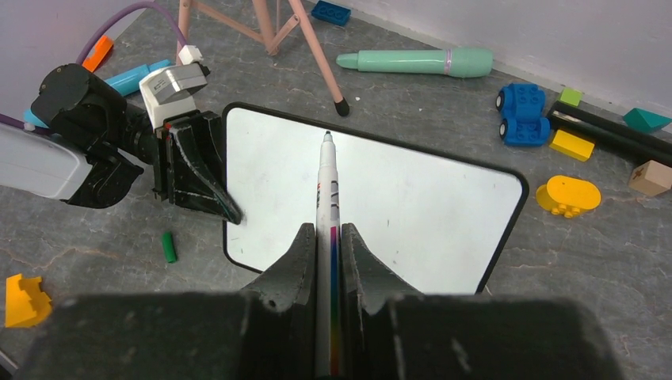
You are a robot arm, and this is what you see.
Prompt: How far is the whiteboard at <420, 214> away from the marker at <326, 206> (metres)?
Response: Around 0.21 m.

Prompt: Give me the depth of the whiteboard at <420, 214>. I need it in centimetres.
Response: About 33 cm.

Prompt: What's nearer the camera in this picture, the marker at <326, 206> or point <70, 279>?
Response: Pretty sure it's the marker at <326, 206>.

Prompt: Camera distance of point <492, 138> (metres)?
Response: Looks like 0.50 m.

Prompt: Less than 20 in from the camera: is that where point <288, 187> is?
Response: Yes

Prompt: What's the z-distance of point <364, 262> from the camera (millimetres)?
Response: I'd estimate 99 mm.

